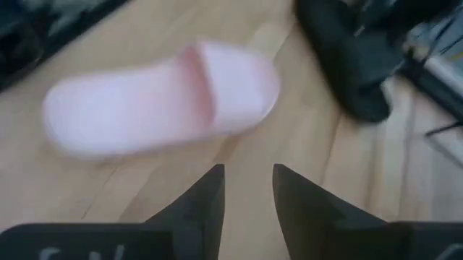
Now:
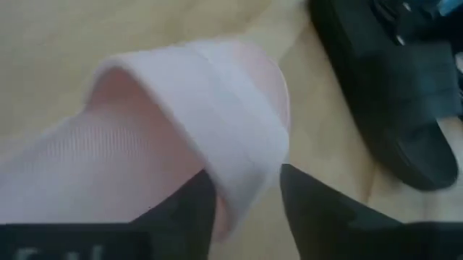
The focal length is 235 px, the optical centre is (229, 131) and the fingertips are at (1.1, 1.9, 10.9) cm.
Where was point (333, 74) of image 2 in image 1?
[315, 56]
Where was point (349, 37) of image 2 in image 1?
[321, 33]
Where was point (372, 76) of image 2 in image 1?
[335, 58]
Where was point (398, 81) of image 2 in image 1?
[349, 60]
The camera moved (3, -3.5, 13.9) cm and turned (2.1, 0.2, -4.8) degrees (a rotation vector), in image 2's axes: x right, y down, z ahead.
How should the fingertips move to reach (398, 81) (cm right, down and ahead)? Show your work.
Match in image 1: (349, 60)
Lens distortion: small
Corrected for the turn = (349, 60) rotated by (-2.1, -0.2, 4.8) degrees = (352, 79)
Parallax in x = 352 - 398 = -46 px
Pixels from centre = 352 - 229 = 123 px
Depth = (focal length · move right - pixels from centre · move ahead) / parallax = (235 · 3 - 123 · 13.9) / (-46) = (705 - 1709.7) / (-46) = -1004.7 / (-46) = 21.8 cm
Right of the camera ≈ 15.9 cm
Down from the camera ≈ -4.7 cm
From the fingertips = (right, down, depth) - fingertips = (15.9, -4.7, 21.8) - (1.1, 1.9, 10.9) = (14.8, -6.6, 10.9) cm
Between the fingers? no
